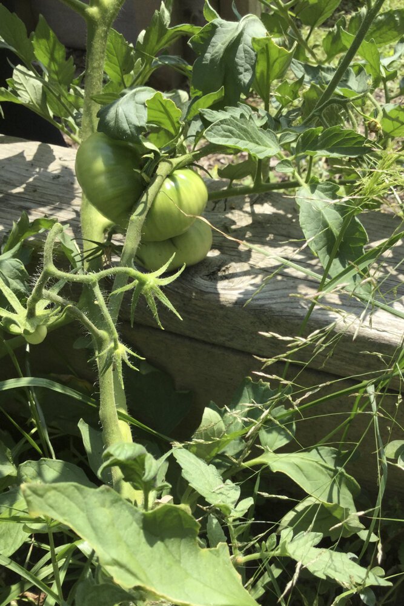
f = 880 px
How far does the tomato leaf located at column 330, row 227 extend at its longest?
74 millimeters
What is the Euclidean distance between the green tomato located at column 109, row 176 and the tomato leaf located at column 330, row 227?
161 millimeters
